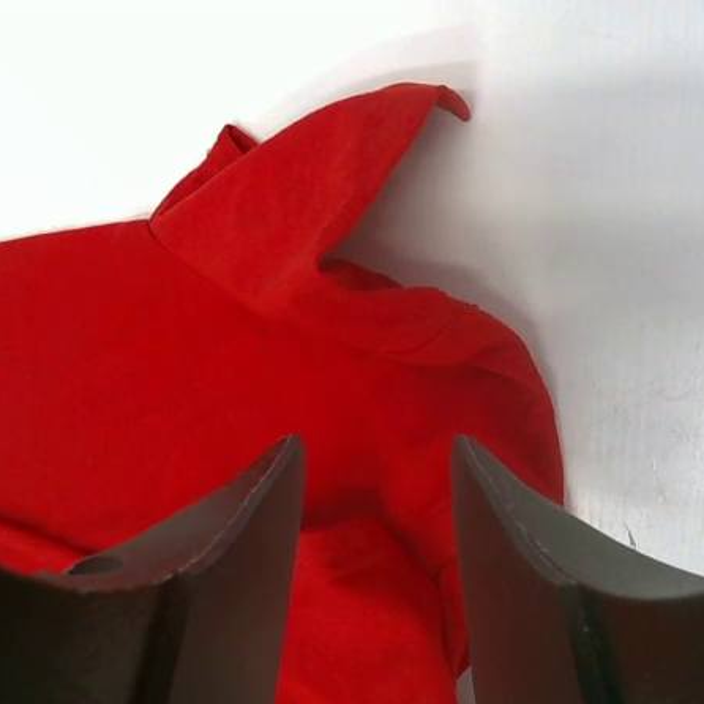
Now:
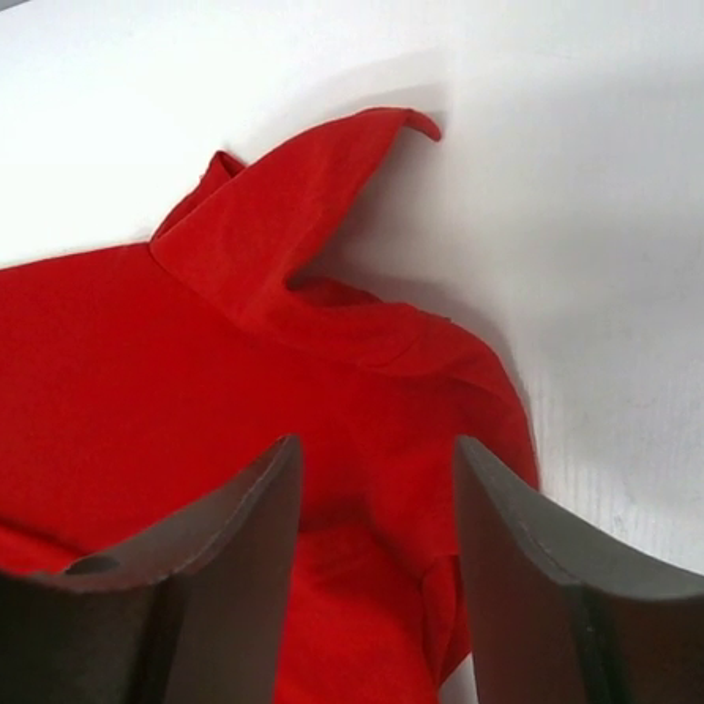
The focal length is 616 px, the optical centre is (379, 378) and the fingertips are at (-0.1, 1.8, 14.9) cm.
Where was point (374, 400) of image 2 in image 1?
[395, 389]
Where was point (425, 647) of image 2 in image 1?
[443, 644]
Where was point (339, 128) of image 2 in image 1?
[366, 104]
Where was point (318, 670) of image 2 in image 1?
[326, 667]
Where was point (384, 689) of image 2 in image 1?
[399, 687]
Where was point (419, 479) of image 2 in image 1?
[440, 471]
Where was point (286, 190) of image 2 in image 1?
[306, 167]
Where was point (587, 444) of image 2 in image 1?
[617, 436]
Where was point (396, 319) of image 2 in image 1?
[422, 305]
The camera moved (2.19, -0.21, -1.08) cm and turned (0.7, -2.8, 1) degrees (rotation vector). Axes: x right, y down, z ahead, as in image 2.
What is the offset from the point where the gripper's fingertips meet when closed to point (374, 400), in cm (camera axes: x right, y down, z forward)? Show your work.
Match in image 1: (395, 389)
Lens distortion: small
Corrected for the turn = (395, 389) rotated by (-0.7, 2.8, -1) degrees = (425, 396)
Parallax in x = 425 - 374 = 51 px
Pixels from centre = 425 - 379 = 46 px
Depth = (focal length * move right - pixels from centre * move ahead) / parallax = (616 * 2.19 - 46 * (-1.08)) / 51 = (1349.04 - (-49.68)) / 51 = 1398.72 / 51 = 27.4 cm
Right of the camera = (x - centre x) * depth / focal length = (374 - 379) * 27.4 / 616 = -0.2 cm
Down from the camera = (y - centre y) * depth / focal length = (400 - 378) * 27.4 / 616 = 1.0 cm
Offset = (right, down, depth) - fingertips = (-0.2, 1.0, 27.4) - (-0.1, 1.8, 14.9) = (-0.1, -0.8, 12.5) cm
Between the fingers? no
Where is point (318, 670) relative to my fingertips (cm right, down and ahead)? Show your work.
Match in image 1: (326, 667)
Lens distortion: small
Corrected for the turn = (326, 667) rotated by (-0.7, 2.8, -1) degrees = (361, 676)
Parallax in x = 361 - 318 = 43 px
Pixels from centre = 361 - 379 = -18 px
Depth = (focal length * move right - pixels from centre * move ahead) / parallax = (616 * 2.19 - (-18) * (-1.08)) / 43 = (1349.04 - 19.44) / 43 = 1329.6 / 43 = 30.9 cm
Right of the camera ≈ -3.1 cm
Down from the camera ≈ 14.9 cm
Offset = (right, down, depth) - fingertips = (-3.1, 14.9, 30.9) - (-0.1, 1.8, 14.9) = (-3.0, 13.1, 16.0) cm
Between the fingers? no
